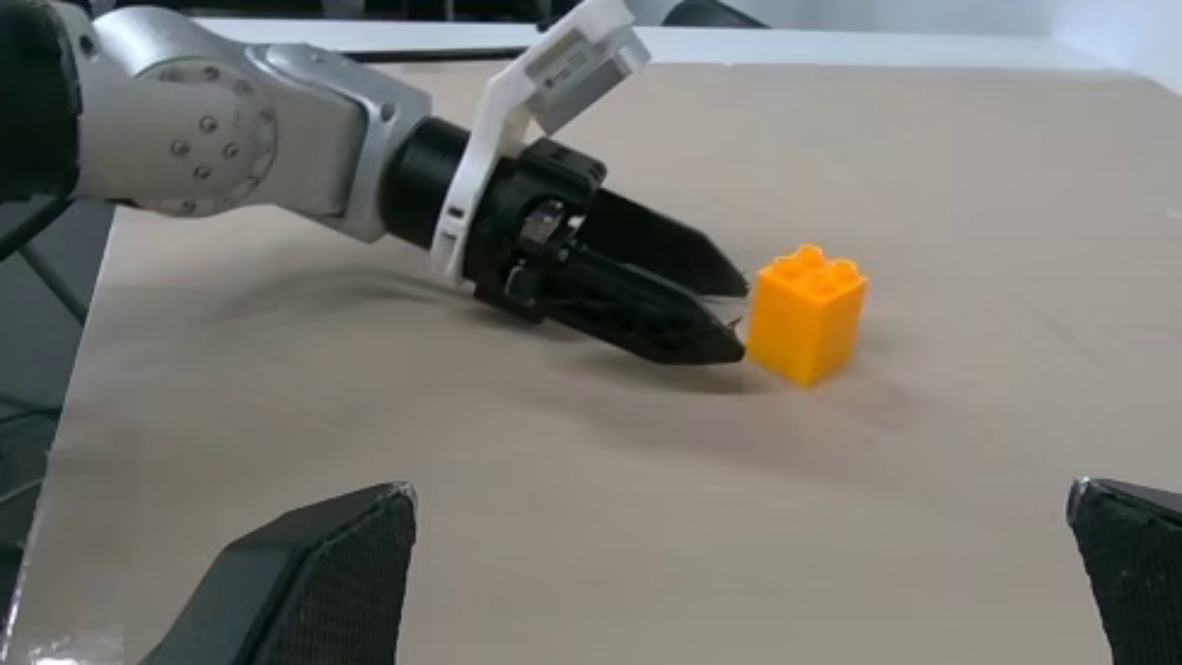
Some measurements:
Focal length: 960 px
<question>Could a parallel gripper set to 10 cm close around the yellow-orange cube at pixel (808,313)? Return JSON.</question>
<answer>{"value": true}</answer>
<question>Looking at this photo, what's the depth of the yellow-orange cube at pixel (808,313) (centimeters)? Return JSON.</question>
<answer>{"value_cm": 34.9}</answer>
